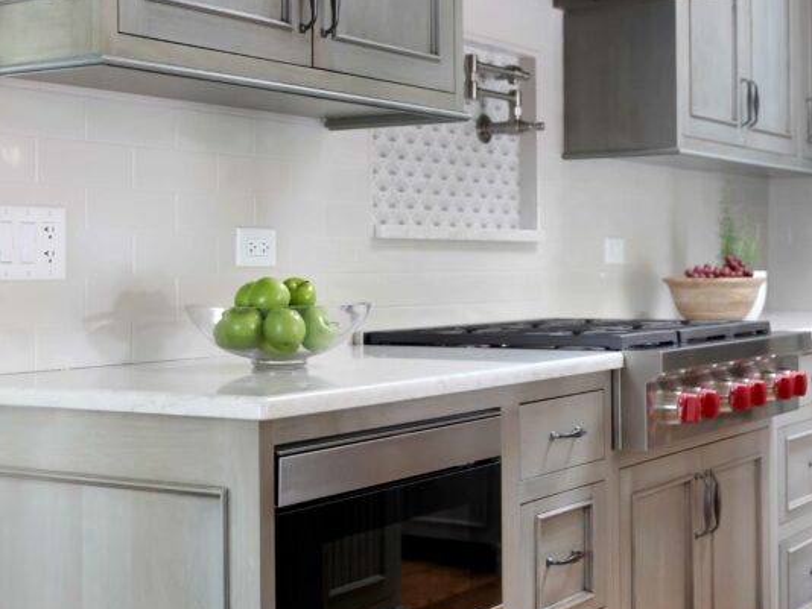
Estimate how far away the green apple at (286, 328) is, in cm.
227.9
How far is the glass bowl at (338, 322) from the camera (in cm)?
239.5
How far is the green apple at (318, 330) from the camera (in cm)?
234.4
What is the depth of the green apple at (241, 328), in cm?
229.5
